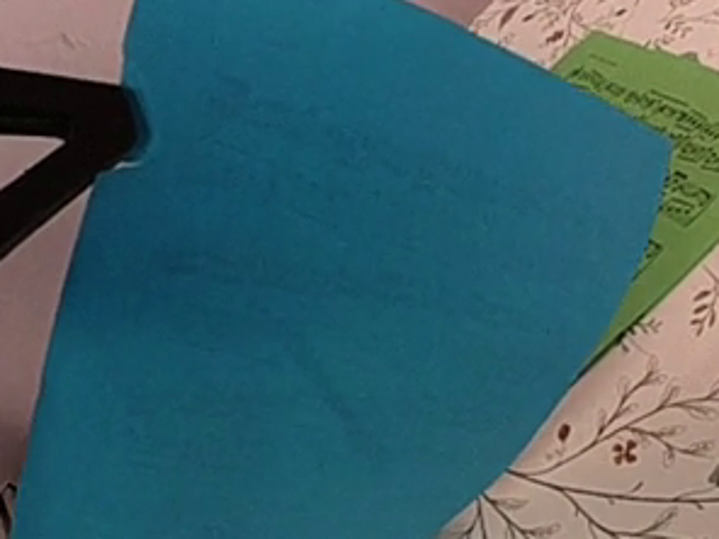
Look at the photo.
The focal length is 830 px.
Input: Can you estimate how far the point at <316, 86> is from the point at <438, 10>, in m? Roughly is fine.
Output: Close to 0.55 metres.
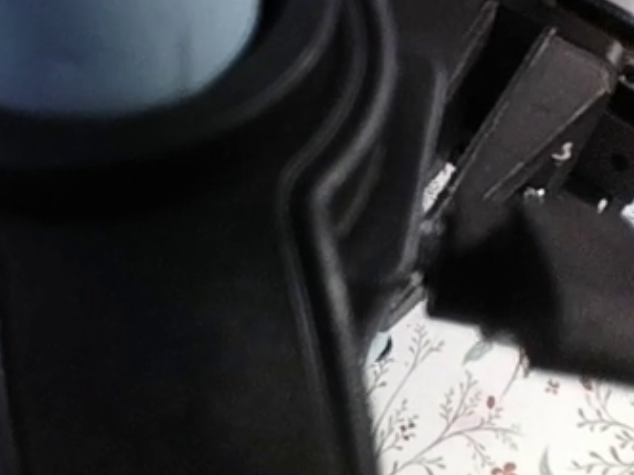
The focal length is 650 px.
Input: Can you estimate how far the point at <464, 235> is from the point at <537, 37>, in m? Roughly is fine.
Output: Close to 0.05 metres.
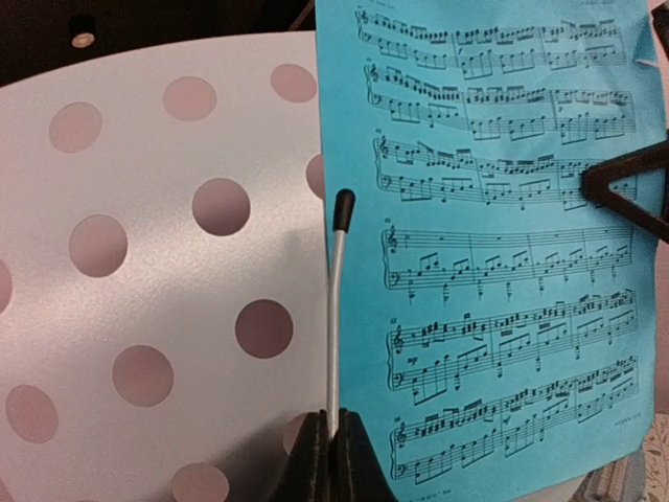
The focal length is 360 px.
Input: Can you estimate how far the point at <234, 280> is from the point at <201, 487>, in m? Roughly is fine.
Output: Close to 0.07 metres.
